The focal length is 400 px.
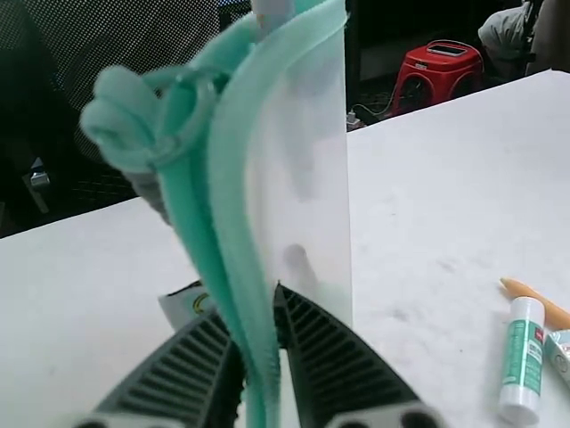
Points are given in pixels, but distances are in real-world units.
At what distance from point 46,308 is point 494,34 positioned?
137.0cm

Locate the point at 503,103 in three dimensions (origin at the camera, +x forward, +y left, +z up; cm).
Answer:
(51.9, -27.9, 14.1)

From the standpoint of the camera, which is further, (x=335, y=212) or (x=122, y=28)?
(x=122, y=28)

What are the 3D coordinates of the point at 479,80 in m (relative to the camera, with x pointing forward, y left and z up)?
(1.306, -0.625, 0.429)

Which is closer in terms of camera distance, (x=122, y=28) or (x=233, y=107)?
(x=233, y=107)

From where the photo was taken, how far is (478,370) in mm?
244

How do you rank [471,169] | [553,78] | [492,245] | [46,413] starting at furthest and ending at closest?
[553,78] > [471,169] > [492,245] > [46,413]

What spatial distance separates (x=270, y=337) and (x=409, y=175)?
343 millimetres

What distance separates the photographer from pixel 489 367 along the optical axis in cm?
24.5

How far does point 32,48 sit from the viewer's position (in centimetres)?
61.5

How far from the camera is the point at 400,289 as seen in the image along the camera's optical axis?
0.299 metres

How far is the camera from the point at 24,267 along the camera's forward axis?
35.4cm

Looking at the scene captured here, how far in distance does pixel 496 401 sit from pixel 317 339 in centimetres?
18.4

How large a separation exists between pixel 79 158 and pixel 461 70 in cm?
112.7

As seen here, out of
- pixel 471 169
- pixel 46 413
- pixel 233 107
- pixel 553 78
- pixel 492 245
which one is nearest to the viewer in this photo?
pixel 233 107

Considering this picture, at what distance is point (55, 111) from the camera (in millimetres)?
674

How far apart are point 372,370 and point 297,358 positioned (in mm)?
18

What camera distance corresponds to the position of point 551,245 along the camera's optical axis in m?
0.319

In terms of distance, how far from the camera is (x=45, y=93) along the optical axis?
652 millimetres

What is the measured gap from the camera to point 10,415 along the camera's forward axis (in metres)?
0.249

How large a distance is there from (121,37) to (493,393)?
68.9cm

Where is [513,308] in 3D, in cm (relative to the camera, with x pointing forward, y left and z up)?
(26.4, -14.8, -6.2)

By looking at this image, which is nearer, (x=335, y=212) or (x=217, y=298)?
(x=217, y=298)
